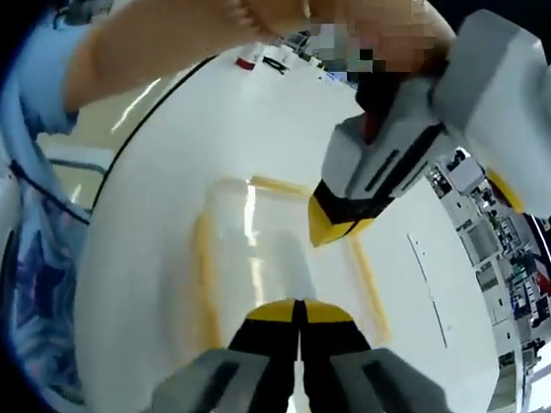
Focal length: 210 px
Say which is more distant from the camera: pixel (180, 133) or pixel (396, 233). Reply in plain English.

My answer is pixel (396, 233).

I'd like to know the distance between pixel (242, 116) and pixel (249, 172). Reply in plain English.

Just about 6.4 in.

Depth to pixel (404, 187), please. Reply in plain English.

The depth is 4.6 in.

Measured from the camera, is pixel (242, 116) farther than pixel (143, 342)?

yes

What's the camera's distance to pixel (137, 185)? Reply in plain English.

Its depth is about 8.0 in.

